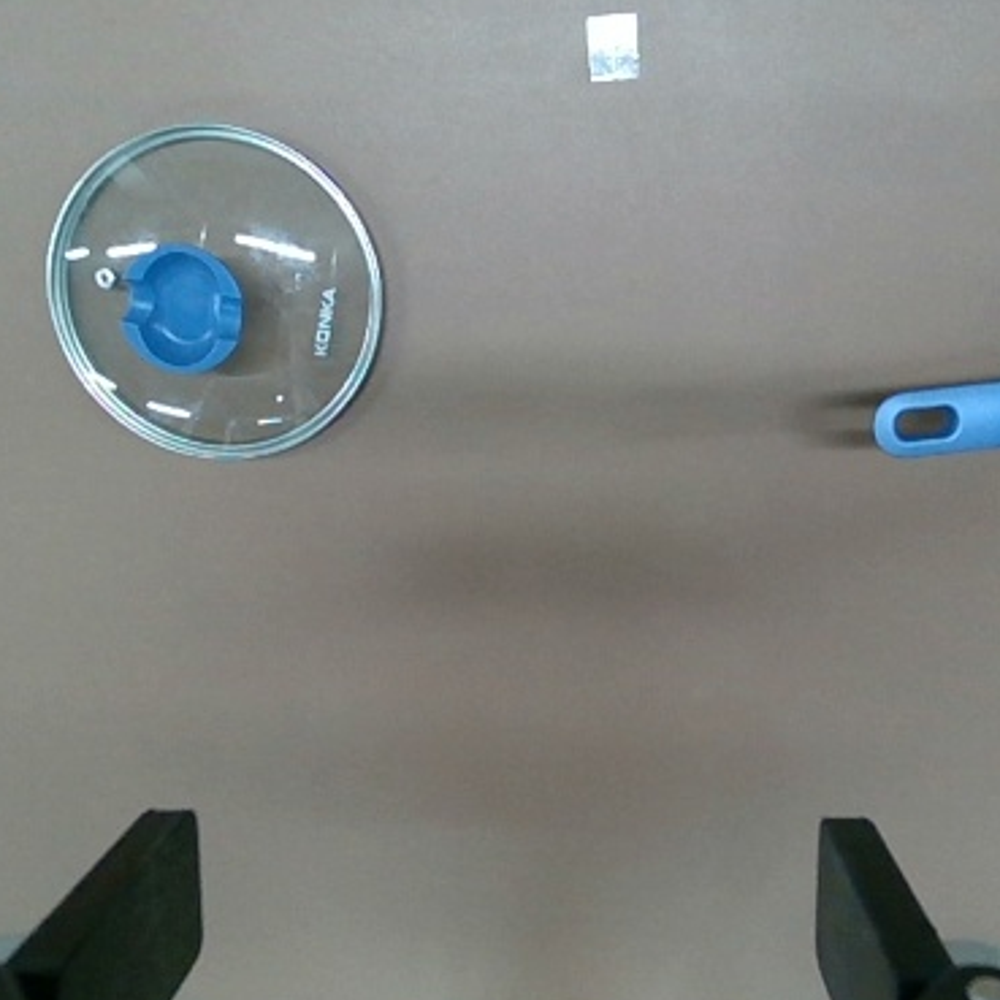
<question>Report fingertip-to-small paper scrap range. If something is missing from the image, reply 'not visible'.</question>
<answer>~43.1cm.</answer>
